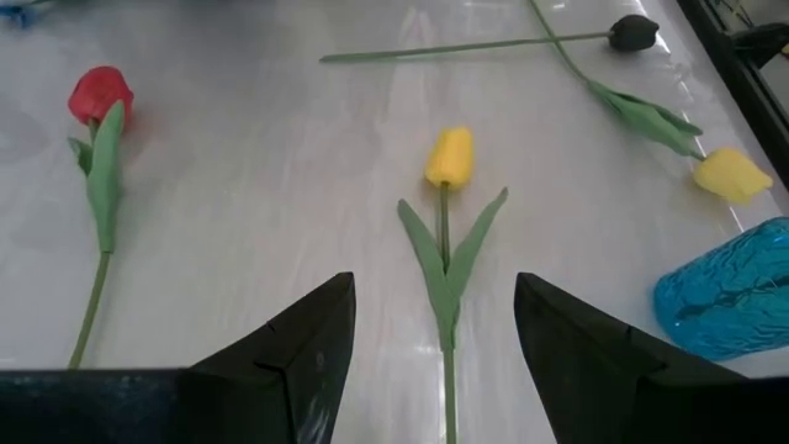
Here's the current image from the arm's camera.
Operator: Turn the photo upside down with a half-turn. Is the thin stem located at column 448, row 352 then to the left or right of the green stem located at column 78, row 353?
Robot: left
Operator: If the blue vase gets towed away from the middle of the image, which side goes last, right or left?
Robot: left
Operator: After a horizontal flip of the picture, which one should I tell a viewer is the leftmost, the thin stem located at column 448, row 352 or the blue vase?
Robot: the blue vase
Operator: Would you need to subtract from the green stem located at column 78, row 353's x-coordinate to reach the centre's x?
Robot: no
